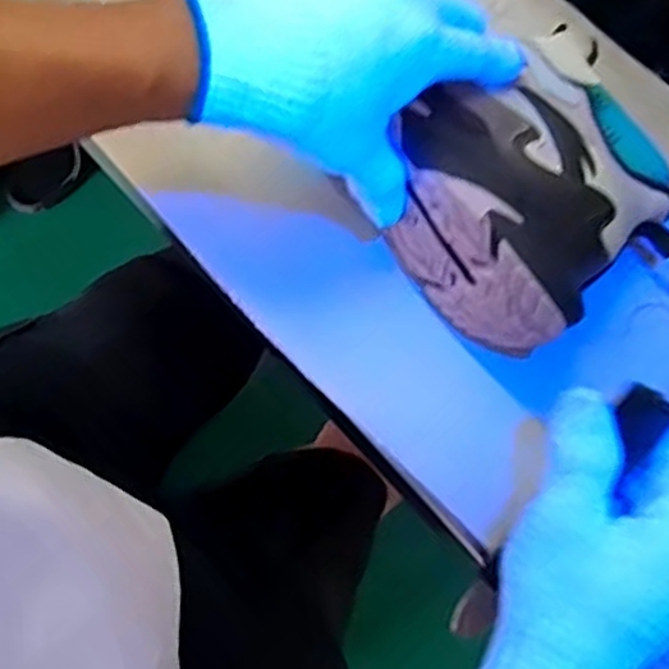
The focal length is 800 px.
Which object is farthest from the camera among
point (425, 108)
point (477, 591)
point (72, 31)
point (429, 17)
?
point (477, 591)

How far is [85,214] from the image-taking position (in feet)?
4.11

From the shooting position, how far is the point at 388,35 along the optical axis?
35.6 cm

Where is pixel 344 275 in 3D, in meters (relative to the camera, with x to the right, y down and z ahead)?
(0.005, -0.037, 0.482)

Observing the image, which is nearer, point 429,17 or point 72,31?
point 72,31

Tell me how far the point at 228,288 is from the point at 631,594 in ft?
0.83

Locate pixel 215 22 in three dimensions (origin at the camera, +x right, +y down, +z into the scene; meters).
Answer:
(-0.053, -0.141, 0.343)

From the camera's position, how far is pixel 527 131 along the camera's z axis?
0.42m

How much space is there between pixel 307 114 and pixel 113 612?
248 mm

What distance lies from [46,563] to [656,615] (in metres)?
0.27

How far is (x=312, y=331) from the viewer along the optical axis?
1.567 feet

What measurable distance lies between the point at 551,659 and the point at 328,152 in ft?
0.81

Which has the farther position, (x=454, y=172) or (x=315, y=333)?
(x=315, y=333)

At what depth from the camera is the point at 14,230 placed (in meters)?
1.22

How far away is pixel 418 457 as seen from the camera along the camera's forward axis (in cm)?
46.8

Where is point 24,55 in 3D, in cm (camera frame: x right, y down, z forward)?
(-13.2, -11.9, 31.7)

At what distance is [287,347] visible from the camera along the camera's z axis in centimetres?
47.8

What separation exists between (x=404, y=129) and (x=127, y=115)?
14.3 centimetres

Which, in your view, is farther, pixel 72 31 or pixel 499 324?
pixel 499 324

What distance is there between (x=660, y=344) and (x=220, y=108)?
0.30 m

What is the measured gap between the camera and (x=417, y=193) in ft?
1.40

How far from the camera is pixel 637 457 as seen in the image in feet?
1.34

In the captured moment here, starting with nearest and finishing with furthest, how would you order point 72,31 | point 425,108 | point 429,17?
point 72,31 < point 429,17 < point 425,108
